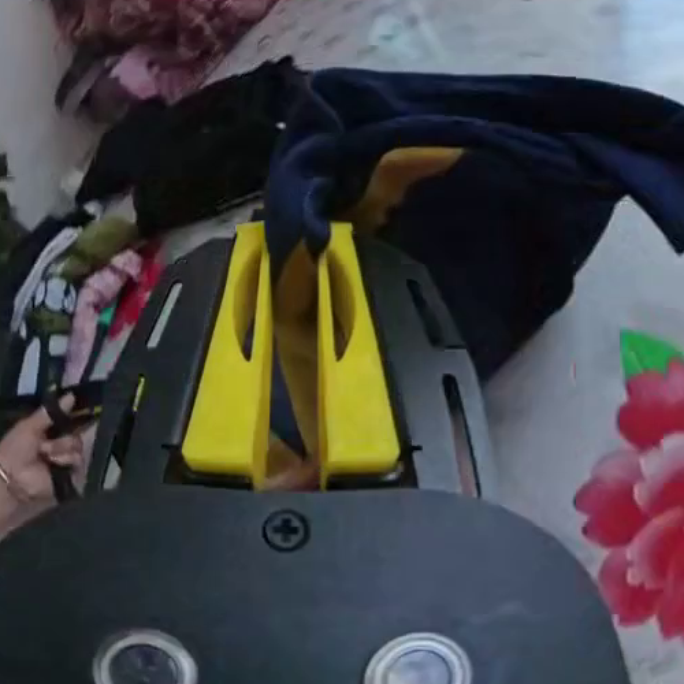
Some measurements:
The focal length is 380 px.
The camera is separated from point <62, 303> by 51.0 cm.
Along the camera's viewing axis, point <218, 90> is 51.0 cm out.
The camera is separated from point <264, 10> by 83.4 cm.
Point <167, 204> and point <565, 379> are 59.4 cm apart.
